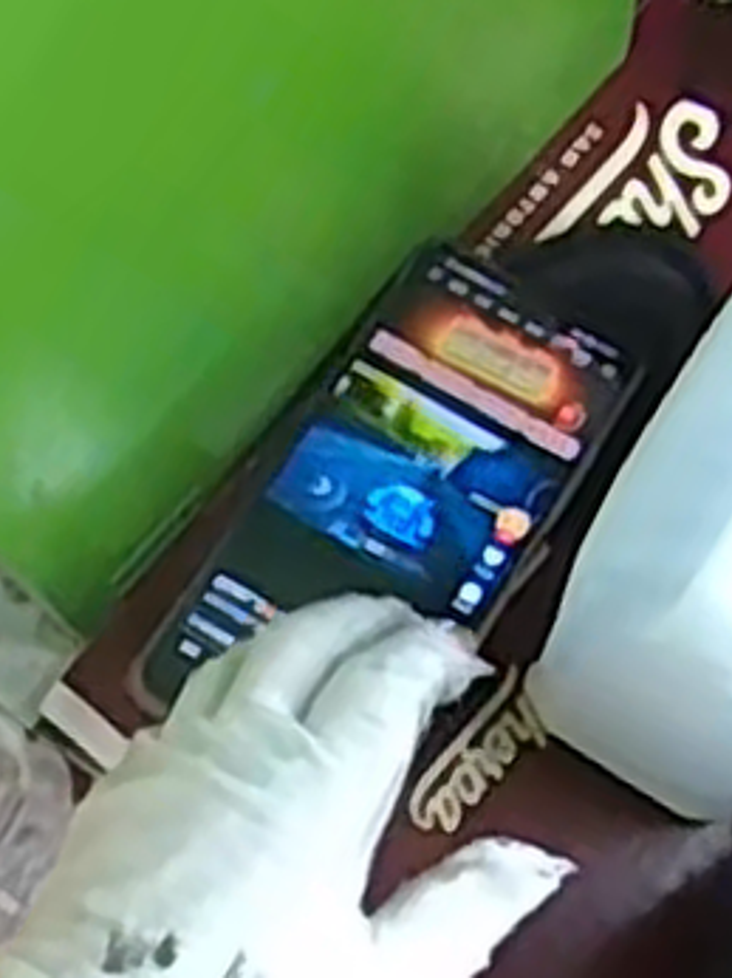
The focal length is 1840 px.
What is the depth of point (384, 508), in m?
0.524
